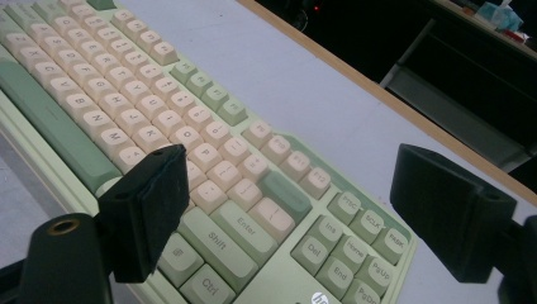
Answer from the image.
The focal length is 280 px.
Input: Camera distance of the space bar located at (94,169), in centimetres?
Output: 15.4
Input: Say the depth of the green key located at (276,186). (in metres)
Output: 0.183
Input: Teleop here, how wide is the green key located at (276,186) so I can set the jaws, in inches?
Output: 0.6
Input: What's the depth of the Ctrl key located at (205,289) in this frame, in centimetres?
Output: 13.2
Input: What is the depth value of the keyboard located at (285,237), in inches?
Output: 6.7
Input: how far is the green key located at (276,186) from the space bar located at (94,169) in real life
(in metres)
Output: 0.108
